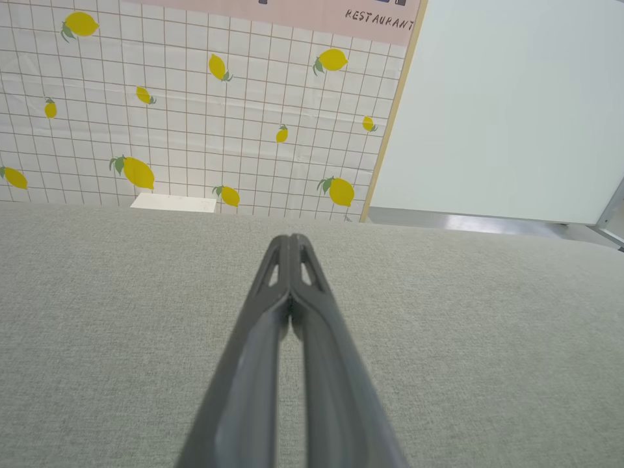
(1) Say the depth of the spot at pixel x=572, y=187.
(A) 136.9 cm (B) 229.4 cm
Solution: (A)
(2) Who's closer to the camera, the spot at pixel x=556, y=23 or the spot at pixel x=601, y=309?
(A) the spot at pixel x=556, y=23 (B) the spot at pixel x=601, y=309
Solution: (B)
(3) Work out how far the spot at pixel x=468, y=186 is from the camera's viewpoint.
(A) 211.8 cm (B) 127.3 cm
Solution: (B)
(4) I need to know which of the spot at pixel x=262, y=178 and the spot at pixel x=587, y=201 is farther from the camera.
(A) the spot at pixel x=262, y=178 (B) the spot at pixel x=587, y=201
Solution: (B)
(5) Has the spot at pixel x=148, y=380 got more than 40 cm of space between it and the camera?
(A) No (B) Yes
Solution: (A)
